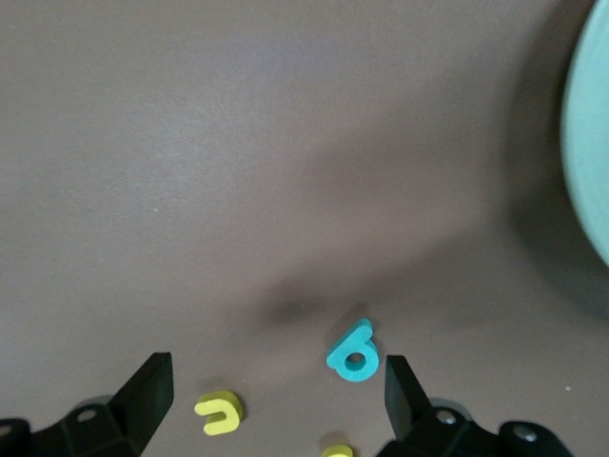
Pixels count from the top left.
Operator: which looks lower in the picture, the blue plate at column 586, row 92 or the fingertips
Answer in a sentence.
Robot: In the picture, the fingertips appear lower than the blue plate at column 586, row 92.
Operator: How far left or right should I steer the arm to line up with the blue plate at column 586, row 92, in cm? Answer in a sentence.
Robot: The side-to-side move that centers the gripper on the blue plate at column 586, row 92 is 12 cm right.
